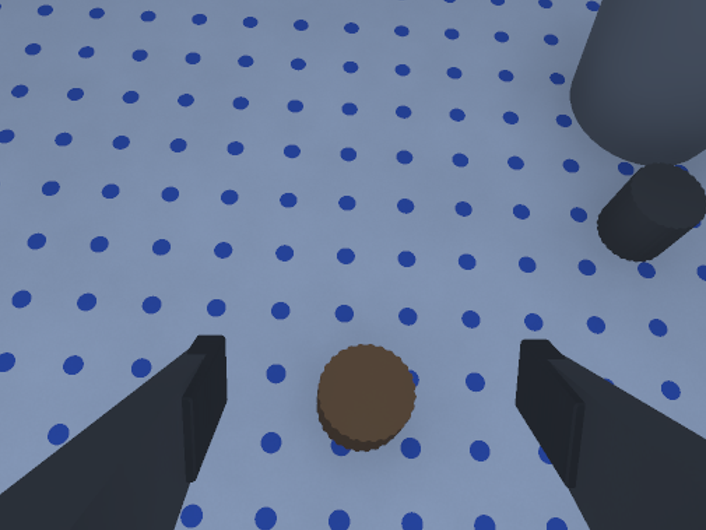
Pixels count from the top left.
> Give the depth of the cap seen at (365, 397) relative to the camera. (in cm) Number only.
18.2
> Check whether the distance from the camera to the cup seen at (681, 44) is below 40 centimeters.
yes
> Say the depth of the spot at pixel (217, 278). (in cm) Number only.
21.8
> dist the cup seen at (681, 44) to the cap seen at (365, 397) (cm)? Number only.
14.9
